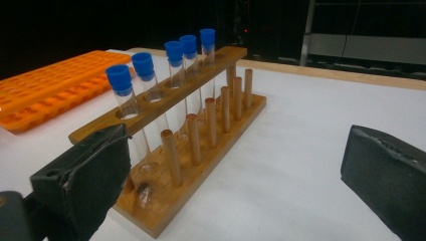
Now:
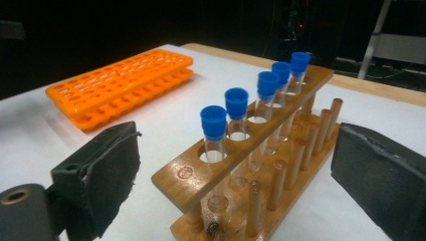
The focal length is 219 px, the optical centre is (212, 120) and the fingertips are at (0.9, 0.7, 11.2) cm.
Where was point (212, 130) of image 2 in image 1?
[116, 83]
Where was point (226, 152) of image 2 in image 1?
[140, 110]
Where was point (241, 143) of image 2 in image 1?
[155, 103]
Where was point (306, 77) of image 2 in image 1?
[222, 54]
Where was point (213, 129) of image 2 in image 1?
[117, 82]
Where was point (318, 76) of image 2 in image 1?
[232, 53]
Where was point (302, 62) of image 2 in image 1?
[208, 36]
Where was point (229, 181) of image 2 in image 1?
[160, 150]
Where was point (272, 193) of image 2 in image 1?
[192, 147]
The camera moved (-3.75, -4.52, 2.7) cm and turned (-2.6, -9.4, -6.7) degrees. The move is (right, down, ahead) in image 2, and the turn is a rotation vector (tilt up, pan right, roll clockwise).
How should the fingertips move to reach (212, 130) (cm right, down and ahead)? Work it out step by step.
Same point in image 1: (116, 83)
Lens distortion: small
Without the rotation = (116, 83) rotated by (2.6, 9.4, 6.7) degrees = (161, 67)
Disparity in y = 67 − 130 = -63 px
Pixels from centre = 67 − 120 = -53 px
Depth = (focal length × move down − pixels from centre × move ahead) / disparity = (219 × (-4.52) − (-53) × 2.7) / (-63) = (-989.88 − (-143.1)) / (-63) = -846.78 / (-63) = 13.4 cm
Right of the camera = (x − centre x) × depth / focal length = (212 − 212) × 13.4 / 219 = 0.0 cm
Down from the camera = (y − centre y) × depth / focal length = (130 − 120) × 13.4 / 219 = 0.6 cm
Offset = (right, down, depth) − fingertips = (0.0, 0.6, 13.4) − (0.9, 0.7, 11.2) = (-0.9, -0.1, 2.2) cm
Would closing now pinch that exact spot? no
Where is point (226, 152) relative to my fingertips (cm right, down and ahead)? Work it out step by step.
Same point in image 1: (140, 110)
Lens distortion: small
Without the rotation = (140, 110) rotated by (2.6, 9.4, 6.7) degrees = (180, 95)
Disparity in y = 95 − 152 = -57 px
Pixels from centre = 95 − 120 = -25 px
Depth = (focal length × move down − pixels from centre × move ahead) / disparity = (219 × (-4.52) − (-25) × 2.7) / (-57) = (-989.88 − (-67.5)) / (-57) = -922.38 / (-57) = 16.2 cm
Right of the camera = (x − centre x) × depth / focal length = (226 − 212) × 16.2 / 219 = 1.0 cm
Down from the camera = (y − centre y) × depth / focal length = (152 − 120) × 16.2 / 219 = 2.4 cm
Offset = (right, down, depth) − fingertips = (1.0, 2.4, 16.2) − (0.9, 0.7, 11.2) = (0.1, 1.7, 5.0) cm
Would closing now pinch that exact spot? no
